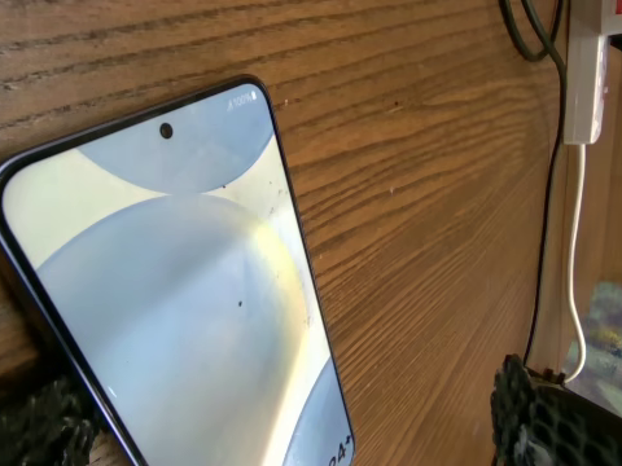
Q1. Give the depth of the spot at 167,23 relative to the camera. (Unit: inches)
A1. 4.0 inches

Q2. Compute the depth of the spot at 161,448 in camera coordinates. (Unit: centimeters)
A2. 10.8 centimeters

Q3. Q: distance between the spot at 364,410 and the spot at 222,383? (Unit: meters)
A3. 0.100 meters

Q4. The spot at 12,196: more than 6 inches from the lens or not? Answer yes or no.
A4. No

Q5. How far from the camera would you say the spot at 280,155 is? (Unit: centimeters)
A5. 13.0 centimeters

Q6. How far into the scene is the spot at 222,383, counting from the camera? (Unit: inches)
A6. 4.8 inches

